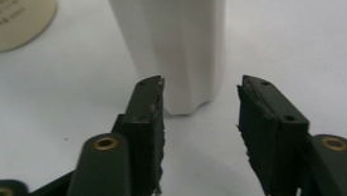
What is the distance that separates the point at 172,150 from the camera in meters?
0.160

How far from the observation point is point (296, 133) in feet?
0.236

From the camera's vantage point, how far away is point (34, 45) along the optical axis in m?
0.215

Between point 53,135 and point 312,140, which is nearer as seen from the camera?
point 312,140

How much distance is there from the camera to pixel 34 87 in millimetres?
195

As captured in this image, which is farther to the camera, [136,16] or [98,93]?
[98,93]

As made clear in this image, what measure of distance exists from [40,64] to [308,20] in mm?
198

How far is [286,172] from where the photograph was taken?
76 mm

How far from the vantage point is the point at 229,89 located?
173mm

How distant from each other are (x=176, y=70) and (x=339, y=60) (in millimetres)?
112

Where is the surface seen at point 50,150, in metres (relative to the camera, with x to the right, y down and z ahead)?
(-0.075, 0.032, 0.170)

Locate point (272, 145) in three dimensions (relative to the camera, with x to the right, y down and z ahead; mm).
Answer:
(27, 13, 75)

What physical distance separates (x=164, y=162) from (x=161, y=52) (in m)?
0.067

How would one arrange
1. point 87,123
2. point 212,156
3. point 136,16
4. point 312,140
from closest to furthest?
1. point 312,140
2. point 136,16
3. point 212,156
4. point 87,123

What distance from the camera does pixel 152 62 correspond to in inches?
5.16

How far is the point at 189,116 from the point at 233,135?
0.028 metres

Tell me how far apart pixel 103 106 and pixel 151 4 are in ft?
0.315

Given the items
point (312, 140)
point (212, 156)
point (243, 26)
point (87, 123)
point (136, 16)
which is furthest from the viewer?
point (243, 26)

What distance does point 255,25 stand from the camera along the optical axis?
194 millimetres

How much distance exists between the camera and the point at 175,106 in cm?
16.0

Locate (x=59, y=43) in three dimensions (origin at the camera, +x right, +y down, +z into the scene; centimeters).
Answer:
(-8.9, -4.3, 21.2)

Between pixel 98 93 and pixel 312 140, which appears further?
pixel 98 93

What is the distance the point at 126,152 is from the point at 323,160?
0.152 ft
